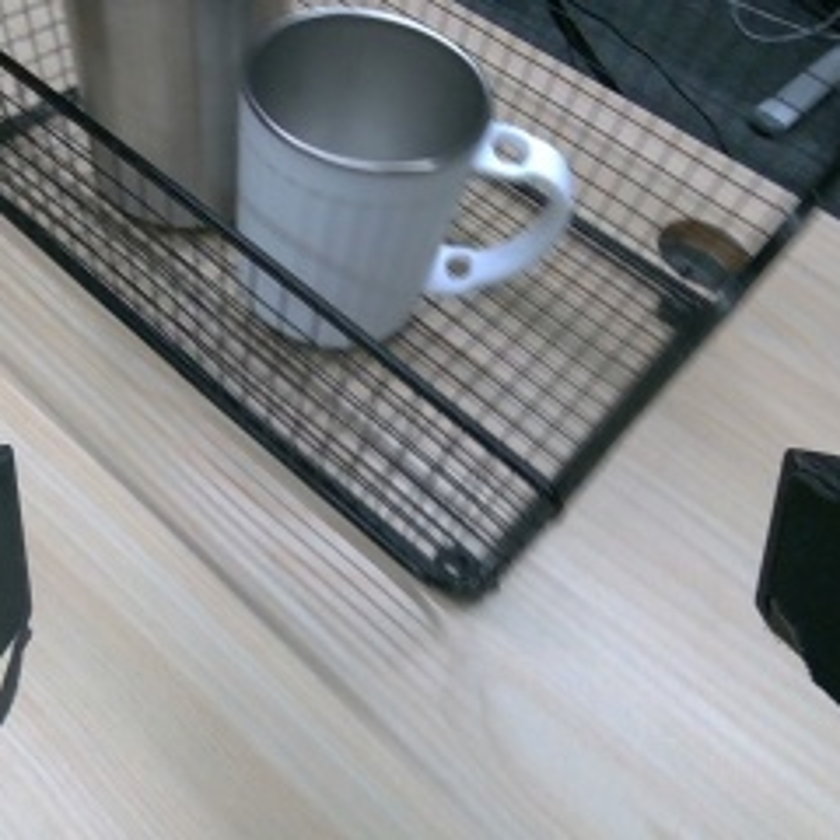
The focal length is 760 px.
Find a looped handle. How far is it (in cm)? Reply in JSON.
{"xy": [519, 159], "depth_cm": 26.6}
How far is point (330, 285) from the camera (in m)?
0.280
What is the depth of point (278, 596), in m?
0.276
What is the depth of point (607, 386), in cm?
34.0
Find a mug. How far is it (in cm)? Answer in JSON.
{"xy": [369, 131], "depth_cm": 30.7}
